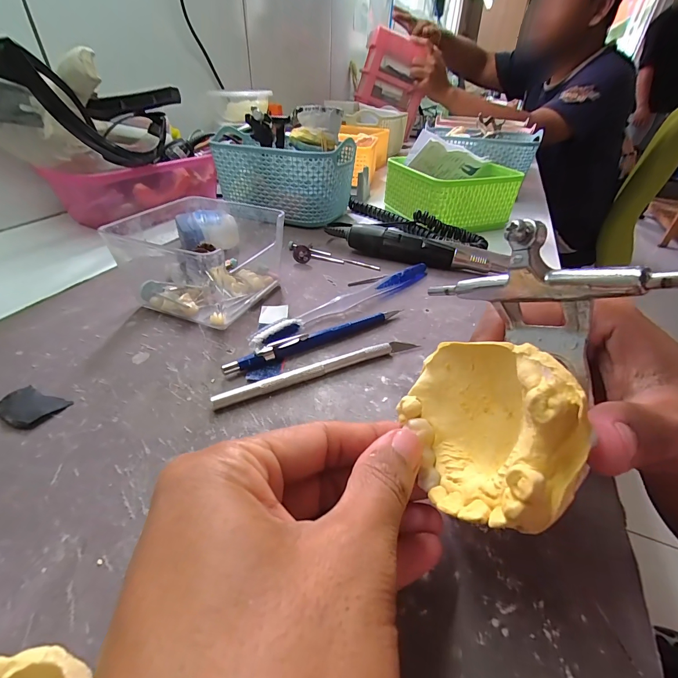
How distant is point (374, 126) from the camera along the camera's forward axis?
72.0cm

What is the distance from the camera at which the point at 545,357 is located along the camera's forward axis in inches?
4.15

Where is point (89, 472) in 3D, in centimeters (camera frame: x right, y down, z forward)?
(-11.6, 6.2, 15.9)

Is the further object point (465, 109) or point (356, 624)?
point (465, 109)

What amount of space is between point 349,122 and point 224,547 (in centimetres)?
84.8

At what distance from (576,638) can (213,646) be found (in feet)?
0.423

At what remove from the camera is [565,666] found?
11.1 centimetres

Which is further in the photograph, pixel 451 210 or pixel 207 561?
pixel 451 210

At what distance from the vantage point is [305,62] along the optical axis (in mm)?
887

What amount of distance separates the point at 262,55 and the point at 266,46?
0.112ft

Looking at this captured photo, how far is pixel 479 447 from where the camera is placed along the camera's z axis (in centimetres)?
12.9

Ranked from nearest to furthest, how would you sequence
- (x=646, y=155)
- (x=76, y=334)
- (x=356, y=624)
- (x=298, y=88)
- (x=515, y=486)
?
(x=356, y=624)
(x=515, y=486)
(x=76, y=334)
(x=298, y=88)
(x=646, y=155)

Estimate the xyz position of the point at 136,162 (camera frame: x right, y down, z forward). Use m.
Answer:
(-0.215, -0.187, 0.363)

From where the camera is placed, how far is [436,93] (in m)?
0.936

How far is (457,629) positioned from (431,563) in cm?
2.4

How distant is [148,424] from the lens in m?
0.181

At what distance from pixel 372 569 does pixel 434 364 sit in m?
0.085

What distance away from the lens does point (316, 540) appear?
79mm

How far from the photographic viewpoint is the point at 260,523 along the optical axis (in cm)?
7.9

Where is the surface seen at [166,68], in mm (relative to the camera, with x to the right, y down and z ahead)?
(-287, -450, 572)

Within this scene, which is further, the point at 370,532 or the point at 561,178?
the point at 561,178

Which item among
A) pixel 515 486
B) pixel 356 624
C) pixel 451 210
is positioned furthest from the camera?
pixel 451 210

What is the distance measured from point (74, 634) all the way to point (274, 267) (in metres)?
0.244
